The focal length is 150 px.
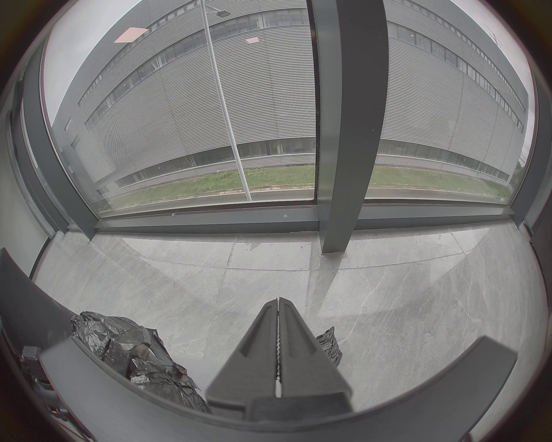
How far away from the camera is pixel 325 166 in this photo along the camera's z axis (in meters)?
0.28

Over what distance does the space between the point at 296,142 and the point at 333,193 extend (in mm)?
181

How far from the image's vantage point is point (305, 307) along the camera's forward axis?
0.30 meters

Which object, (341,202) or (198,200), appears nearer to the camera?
(341,202)

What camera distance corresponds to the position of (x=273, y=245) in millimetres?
425

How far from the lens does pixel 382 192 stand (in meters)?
0.42

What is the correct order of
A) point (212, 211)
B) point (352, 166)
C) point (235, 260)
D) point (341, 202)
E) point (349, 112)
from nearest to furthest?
point (349, 112) → point (352, 166) → point (341, 202) → point (235, 260) → point (212, 211)

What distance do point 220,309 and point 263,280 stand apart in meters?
0.13

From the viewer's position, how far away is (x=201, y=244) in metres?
0.46

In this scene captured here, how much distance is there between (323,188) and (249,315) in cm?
32.9

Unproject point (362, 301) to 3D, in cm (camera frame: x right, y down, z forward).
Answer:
(19.6, 18.1, 28.4)

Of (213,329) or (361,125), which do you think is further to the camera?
(213,329)

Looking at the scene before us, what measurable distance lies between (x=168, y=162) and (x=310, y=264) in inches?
21.00

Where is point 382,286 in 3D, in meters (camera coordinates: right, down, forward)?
(0.259, 0.156, 0.297)

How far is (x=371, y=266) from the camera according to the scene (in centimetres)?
33.6

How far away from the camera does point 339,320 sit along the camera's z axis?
0.27 m

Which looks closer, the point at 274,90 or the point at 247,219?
the point at 274,90

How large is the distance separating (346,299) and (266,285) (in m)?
0.19

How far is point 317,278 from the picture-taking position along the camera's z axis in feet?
1.12

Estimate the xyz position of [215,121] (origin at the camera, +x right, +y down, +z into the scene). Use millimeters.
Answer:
(-151, -251, 316)

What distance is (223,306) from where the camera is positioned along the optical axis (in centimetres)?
31.6

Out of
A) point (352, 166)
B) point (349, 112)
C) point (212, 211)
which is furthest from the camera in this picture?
point (212, 211)

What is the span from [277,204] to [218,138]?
0.26m
